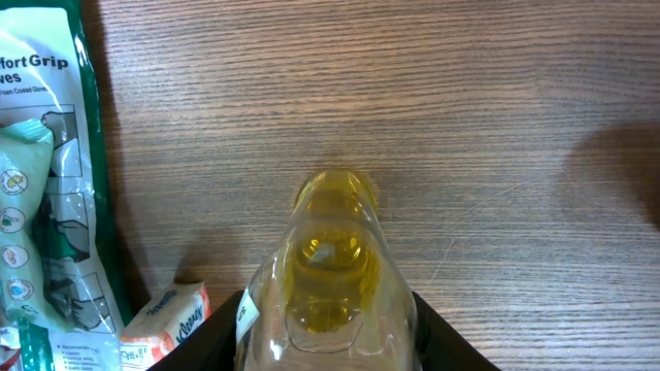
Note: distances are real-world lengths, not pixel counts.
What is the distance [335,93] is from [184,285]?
148mm

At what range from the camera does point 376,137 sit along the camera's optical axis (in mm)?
185

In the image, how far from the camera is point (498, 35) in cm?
17.1

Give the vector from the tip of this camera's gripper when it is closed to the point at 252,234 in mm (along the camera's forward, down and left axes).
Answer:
(106, -5, 45)

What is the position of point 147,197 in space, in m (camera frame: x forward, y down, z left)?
(0.199, 0.007, 0.107)

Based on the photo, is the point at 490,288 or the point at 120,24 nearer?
the point at 120,24

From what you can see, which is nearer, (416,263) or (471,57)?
(471,57)

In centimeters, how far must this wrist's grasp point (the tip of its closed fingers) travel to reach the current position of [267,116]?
12.1

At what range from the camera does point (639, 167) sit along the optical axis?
0.597 ft

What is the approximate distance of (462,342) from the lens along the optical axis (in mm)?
64

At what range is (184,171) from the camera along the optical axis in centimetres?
19.4

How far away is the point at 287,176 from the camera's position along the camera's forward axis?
0.192m

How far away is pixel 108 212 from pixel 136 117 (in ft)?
0.194

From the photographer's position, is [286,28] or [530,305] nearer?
[286,28]

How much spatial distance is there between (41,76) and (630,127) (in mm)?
311

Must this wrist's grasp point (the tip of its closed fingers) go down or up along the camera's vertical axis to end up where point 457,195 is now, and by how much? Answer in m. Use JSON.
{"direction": "up", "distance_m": 0.029}

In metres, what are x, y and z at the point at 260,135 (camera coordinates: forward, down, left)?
(0.188, -0.028, 0.037)

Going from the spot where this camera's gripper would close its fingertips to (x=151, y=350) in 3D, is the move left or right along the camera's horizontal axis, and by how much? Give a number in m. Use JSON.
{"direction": "left", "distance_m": 0.083}

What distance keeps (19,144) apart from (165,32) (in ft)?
0.305

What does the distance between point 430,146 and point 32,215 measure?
21.4 cm

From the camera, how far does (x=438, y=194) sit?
0.190 meters

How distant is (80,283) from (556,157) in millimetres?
275

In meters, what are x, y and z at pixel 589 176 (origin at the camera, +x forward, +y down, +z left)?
(0.184, -0.005, -0.146)

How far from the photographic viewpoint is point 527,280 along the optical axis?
200 mm

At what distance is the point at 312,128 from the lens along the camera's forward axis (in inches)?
7.31
